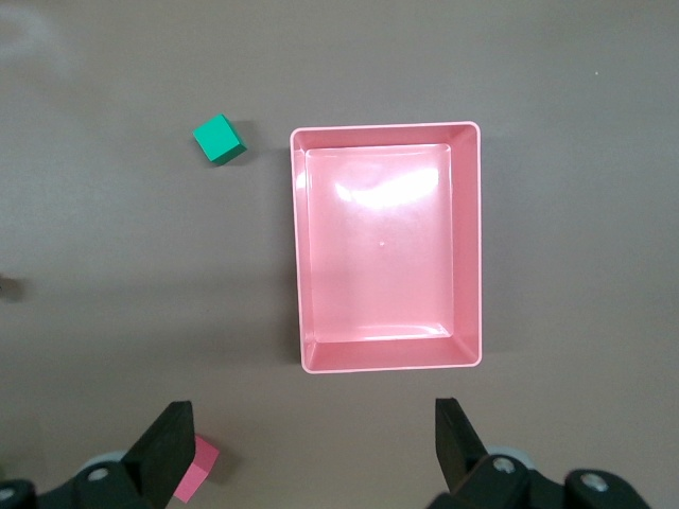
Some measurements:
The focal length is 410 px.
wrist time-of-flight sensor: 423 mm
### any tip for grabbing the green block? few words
Align jaws with two opposite flat sides.

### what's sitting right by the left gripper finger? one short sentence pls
A pink block is next to the left gripper finger, partly hidden by it.

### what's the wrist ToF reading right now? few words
423 mm

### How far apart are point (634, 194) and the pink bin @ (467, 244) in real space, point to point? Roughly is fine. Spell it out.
twenty-eight centimetres

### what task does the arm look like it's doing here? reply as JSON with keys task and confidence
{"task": "picking up blocks and placing them in the tray", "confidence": "medium"}

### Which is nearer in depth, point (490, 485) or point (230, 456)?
point (490, 485)

